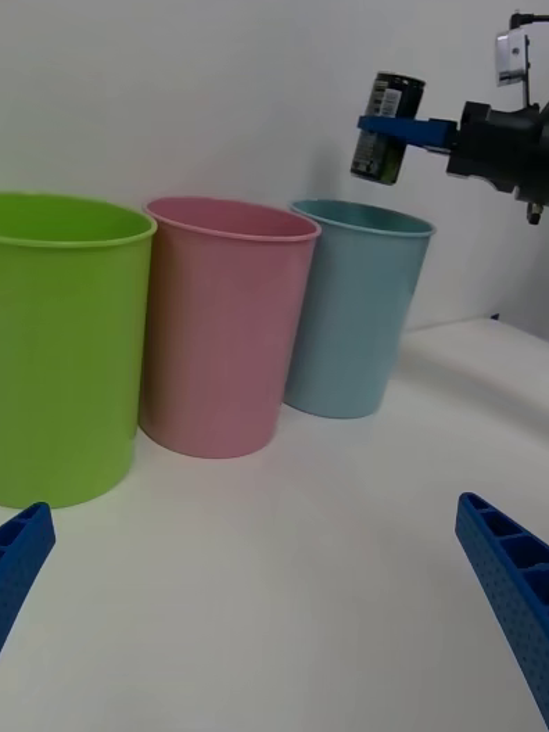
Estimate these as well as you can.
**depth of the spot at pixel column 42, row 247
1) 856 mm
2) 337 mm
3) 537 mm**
2

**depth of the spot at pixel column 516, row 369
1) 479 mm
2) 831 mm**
2

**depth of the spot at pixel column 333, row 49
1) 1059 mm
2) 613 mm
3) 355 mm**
2

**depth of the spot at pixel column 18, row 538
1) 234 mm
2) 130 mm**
2

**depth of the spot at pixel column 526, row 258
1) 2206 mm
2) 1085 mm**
2

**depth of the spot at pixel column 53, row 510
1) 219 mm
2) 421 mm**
2

